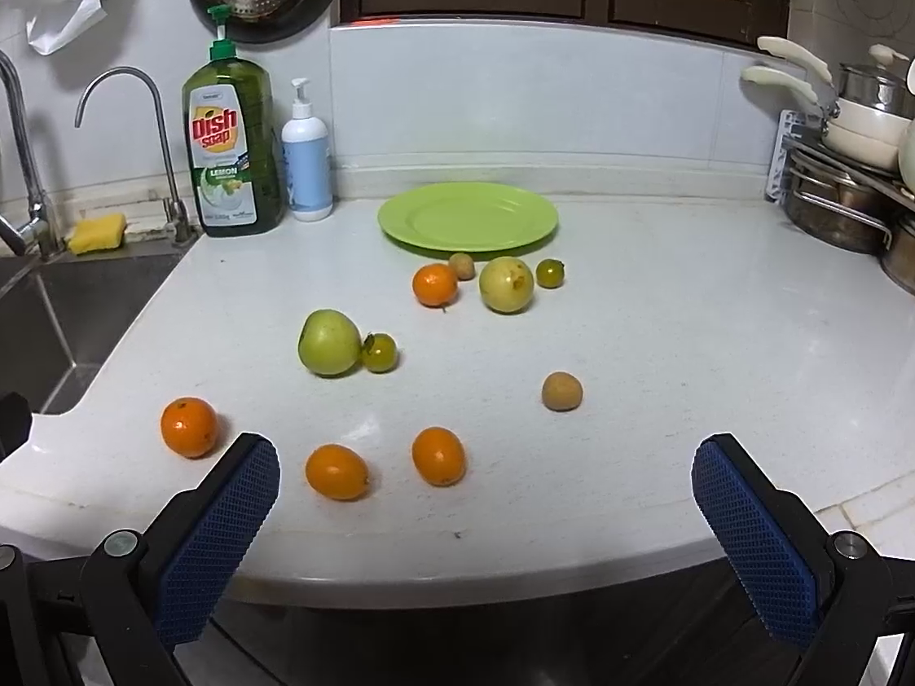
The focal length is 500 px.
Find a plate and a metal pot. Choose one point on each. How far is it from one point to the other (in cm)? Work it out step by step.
Plate: pixel (445, 217), depth: about 64.1 cm
Metal pot: pixel (825, 199), depth: about 60.1 cm
Gap in the image plane: about 54.6 cm
Depth gap = 64.1 - 60.1 = 4.0 cm
Distance = sqrt(gap in the image plane^2 + depth gap^2) = sqrt(54.6^2 + 4.0^2) = 54.7 cm
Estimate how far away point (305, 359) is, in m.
0.35
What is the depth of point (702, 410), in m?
0.35
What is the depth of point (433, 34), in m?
0.62
